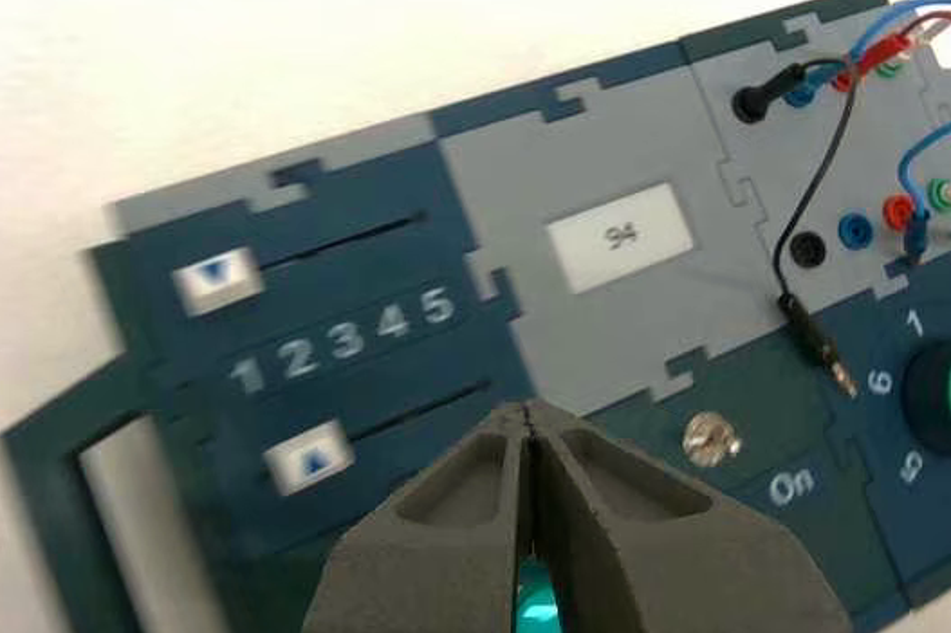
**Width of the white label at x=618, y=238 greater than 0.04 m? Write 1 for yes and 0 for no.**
0

